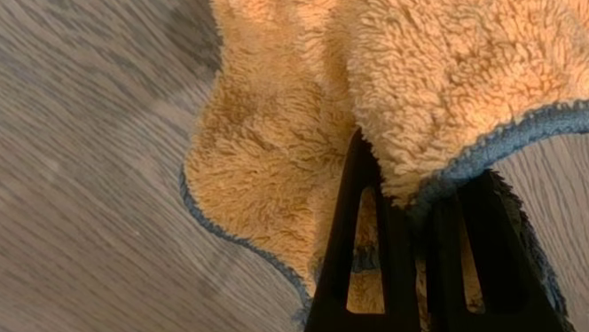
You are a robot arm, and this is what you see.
Query: Estimate how far from the lens pixel (144,296) is. Report lengths in cm. Just the number.
Result: 39.7
Query: How far is pixel (71,249) from me, looking through this camera? Report lengths in cm. Just the number.
Result: 36.9
Query: Calculate the distance from pixel (71,249) to pixel (205,64). Report lengths in cm. Just the number.
Result: 15.0
Query: Pixel (144,296) from pixel (146,176), distance? Report lengths in cm. Just the number.
Result: 9.9
